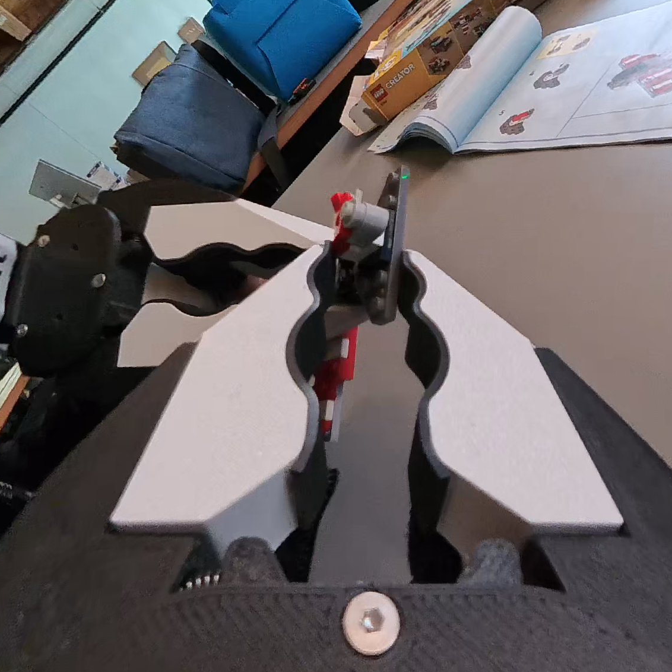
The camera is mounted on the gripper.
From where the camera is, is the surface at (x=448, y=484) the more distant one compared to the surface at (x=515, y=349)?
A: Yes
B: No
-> B
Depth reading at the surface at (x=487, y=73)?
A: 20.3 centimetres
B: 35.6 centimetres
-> B
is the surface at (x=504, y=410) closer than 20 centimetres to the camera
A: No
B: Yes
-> B
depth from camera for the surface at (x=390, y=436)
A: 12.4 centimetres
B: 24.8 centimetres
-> B
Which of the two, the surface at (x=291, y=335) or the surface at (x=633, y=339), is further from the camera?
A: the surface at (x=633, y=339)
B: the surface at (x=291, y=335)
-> A
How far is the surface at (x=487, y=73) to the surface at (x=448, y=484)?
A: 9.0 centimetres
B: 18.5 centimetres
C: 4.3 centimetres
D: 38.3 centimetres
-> D
